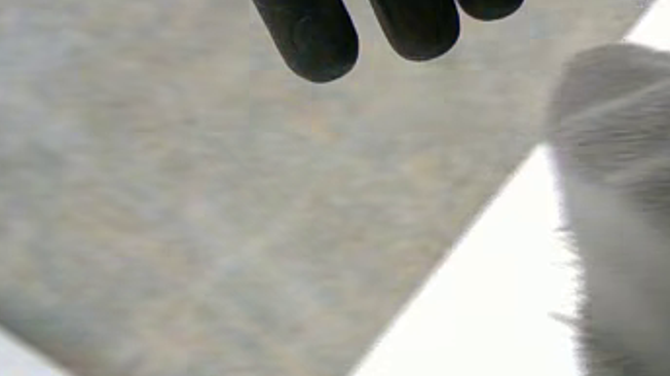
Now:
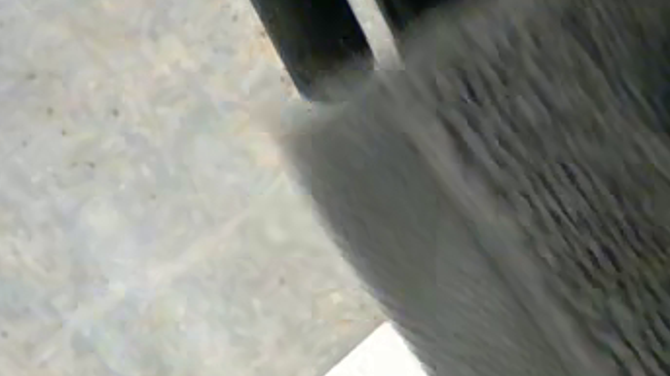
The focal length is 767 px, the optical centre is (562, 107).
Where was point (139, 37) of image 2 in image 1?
[196, 58]
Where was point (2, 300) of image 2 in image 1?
[139, 285]
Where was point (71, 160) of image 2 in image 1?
[166, 167]
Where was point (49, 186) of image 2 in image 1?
[154, 190]
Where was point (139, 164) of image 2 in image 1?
[219, 161]
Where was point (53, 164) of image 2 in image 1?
[153, 172]
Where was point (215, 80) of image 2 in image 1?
[265, 82]
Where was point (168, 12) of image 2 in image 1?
[215, 32]
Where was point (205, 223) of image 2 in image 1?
[281, 200]
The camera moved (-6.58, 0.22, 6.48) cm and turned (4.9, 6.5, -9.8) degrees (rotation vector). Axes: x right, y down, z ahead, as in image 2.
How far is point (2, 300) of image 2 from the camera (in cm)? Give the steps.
In image 1: (139, 285)
Lens distortion: too large to triangulate
Depth ≈ 46.5 cm
